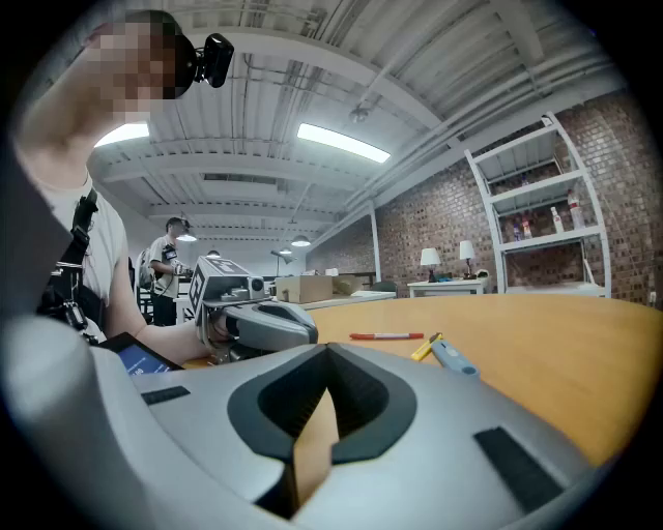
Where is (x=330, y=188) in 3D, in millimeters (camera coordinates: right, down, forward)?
(-27, -1627, 3290)

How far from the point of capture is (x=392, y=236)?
2.843 meters

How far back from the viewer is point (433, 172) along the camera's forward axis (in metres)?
1.966

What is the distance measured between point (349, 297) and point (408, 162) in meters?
2.317

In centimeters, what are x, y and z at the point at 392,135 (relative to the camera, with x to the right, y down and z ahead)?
(88.8, -188.8, 186.6)

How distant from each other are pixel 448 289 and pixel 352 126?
7.608 ft

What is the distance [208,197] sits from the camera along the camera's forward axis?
2878mm

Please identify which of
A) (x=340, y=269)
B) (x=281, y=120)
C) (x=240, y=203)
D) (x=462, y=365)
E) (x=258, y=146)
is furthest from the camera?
(x=340, y=269)

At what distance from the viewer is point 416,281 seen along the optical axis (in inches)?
92.74

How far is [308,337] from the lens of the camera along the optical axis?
12.7 cm

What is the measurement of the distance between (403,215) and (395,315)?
255.6 centimetres

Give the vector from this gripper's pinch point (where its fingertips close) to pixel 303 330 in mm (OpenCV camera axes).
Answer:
(-18, 7, 22)

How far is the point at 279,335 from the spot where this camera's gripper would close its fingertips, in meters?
0.045

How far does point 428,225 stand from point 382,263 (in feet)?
3.877

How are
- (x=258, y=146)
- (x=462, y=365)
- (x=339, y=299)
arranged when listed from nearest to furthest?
(x=462, y=365) → (x=339, y=299) → (x=258, y=146)

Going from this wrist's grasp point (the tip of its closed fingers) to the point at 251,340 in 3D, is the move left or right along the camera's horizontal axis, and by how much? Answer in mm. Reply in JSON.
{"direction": "left", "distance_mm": 70}

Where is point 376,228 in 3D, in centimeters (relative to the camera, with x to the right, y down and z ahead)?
(90.3, -69.1, 308.5)

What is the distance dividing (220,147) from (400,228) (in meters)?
3.232

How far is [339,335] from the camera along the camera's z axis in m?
0.329

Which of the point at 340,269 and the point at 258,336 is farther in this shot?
the point at 340,269

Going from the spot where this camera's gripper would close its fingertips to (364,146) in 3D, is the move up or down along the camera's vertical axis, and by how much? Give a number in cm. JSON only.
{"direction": "up", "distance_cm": 138.6}

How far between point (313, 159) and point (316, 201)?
4.312ft

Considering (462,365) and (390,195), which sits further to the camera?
(390,195)

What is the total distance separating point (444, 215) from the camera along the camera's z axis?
1.915 meters

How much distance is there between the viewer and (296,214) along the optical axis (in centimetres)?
398.7

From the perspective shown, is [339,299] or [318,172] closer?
[339,299]

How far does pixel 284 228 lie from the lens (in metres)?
4.793
